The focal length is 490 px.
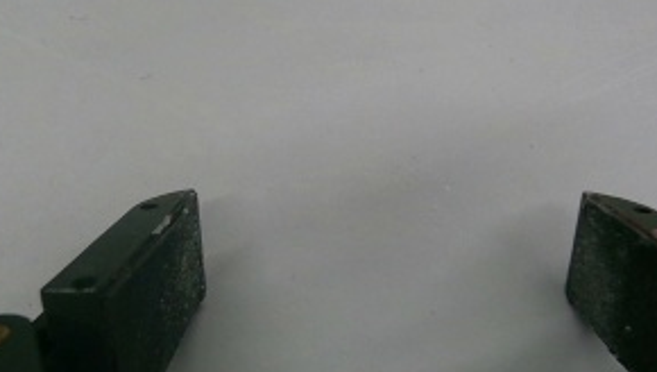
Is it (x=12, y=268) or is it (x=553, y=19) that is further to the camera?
(x=553, y=19)

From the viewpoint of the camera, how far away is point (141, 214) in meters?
0.083

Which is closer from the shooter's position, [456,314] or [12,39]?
[456,314]

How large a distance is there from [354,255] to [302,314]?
18mm

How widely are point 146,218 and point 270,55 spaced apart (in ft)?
0.243

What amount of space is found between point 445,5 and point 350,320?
3.89 inches

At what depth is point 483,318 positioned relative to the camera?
0.343 feet

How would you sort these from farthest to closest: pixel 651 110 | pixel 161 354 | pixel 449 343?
pixel 651 110
pixel 449 343
pixel 161 354

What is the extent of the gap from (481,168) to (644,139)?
1.72 inches

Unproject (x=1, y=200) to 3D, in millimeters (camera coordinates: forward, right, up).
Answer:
(121, -80, -4)

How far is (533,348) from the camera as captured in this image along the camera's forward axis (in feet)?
0.332

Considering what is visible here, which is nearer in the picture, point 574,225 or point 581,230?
point 581,230

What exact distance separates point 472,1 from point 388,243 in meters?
0.084

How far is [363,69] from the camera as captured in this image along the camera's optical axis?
0.137m

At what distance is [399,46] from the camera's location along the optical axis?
0.462 feet

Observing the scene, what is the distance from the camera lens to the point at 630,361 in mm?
76

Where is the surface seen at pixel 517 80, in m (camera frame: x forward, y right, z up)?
(0.134, 0.052, 0.029)

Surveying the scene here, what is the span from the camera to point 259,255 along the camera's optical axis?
11.3 centimetres

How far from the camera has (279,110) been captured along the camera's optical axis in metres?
0.131

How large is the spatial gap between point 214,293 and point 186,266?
2.4cm

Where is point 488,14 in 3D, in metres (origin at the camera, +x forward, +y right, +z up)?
(0.146, 0.048, 0.051)

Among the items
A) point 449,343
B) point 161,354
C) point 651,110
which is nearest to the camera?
point 161,354

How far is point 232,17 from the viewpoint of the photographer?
14.8 centimetres
